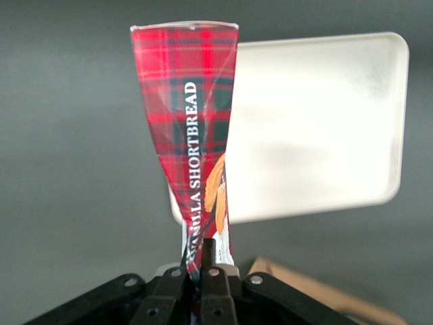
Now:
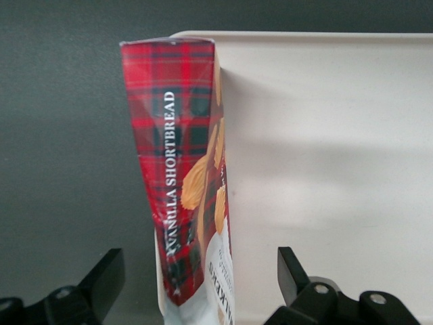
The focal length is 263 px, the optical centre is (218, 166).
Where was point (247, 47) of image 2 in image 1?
hidden
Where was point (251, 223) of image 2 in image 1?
hidden
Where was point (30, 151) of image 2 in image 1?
[87, 126]
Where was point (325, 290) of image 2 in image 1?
on the gripper
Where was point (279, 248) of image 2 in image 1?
on the gripper
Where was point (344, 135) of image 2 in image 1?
[267, 98]
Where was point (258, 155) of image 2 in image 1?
hidden
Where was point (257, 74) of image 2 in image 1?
hidden
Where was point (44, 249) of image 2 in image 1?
[99, 187]
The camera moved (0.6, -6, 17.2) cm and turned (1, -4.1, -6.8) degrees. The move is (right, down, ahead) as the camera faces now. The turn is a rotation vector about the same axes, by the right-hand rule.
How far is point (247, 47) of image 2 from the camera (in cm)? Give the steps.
In image 1: hidden, so can't triangulate
Depth ≈ 20.9 cm
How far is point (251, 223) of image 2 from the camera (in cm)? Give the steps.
In image 1: hidden, so can't triangulate
Depth ≈ 24.0 cm
